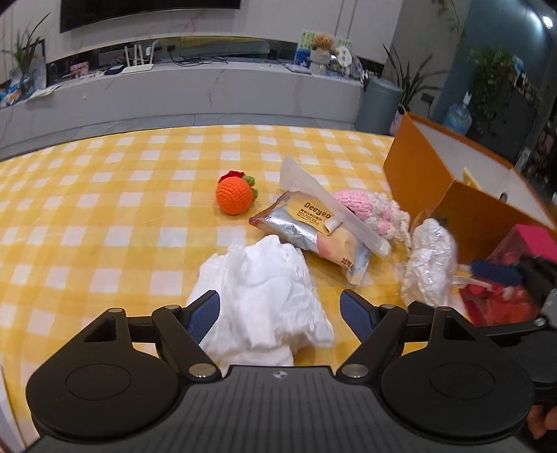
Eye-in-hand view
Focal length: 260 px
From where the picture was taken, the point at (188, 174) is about 13 inches away.
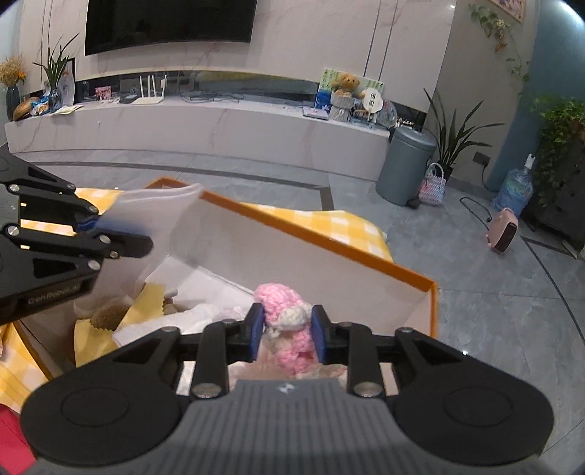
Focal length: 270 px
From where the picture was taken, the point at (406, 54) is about 50 inches away.
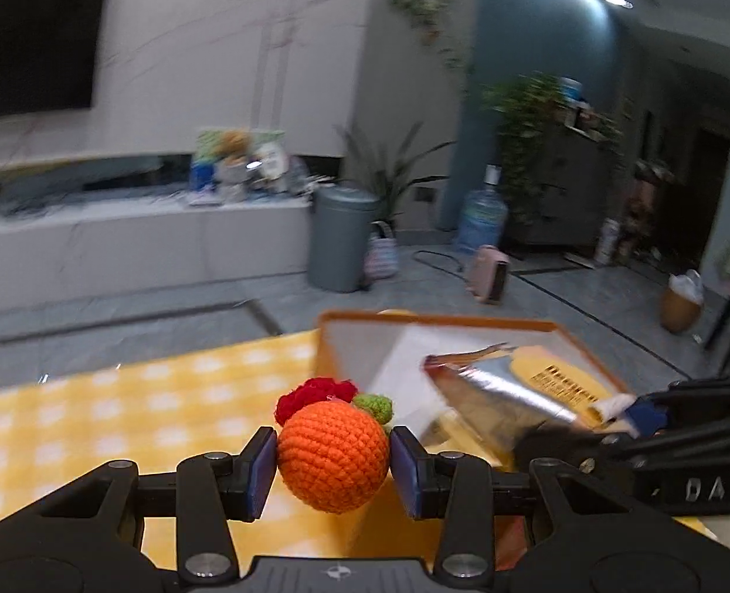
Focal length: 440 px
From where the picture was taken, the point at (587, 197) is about 119 inches away.
